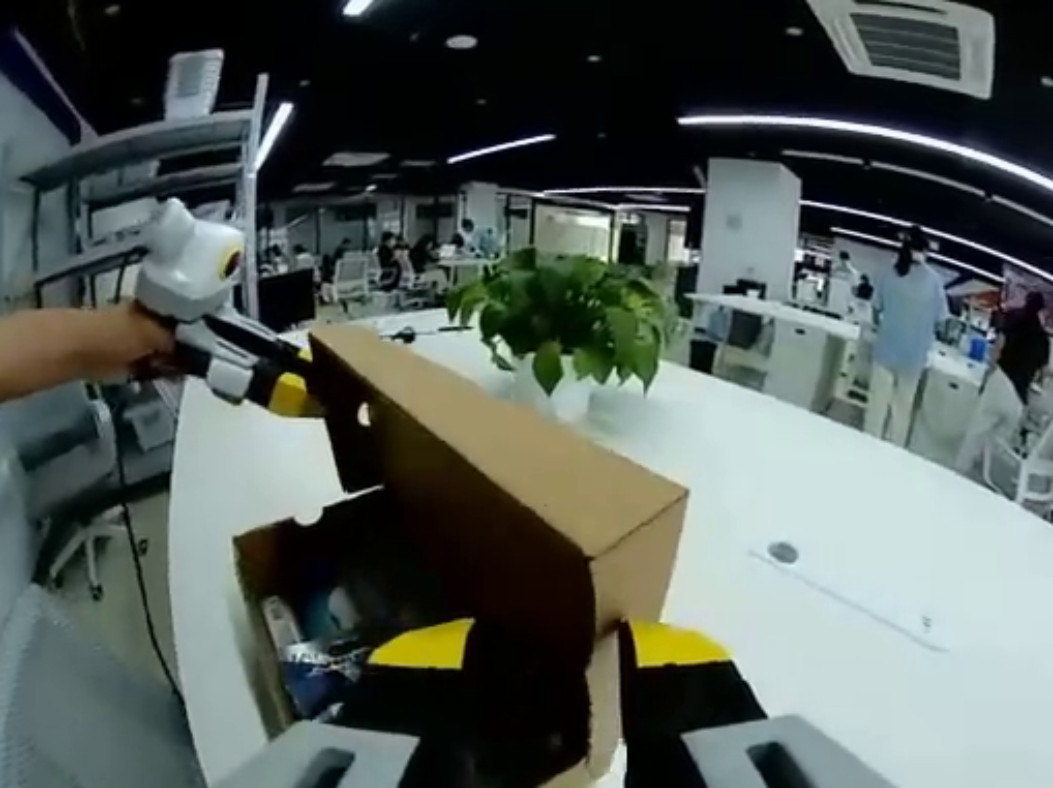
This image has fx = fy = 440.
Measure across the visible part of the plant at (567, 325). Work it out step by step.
Actual span ≈ 36.4 cm
Endpoints: (448, 298), (661, 347)
Span in the image = √((661 − 448)² + (347 − 298)²) = 219 px
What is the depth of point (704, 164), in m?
4.995
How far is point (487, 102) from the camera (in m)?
3.835
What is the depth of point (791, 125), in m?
2.905
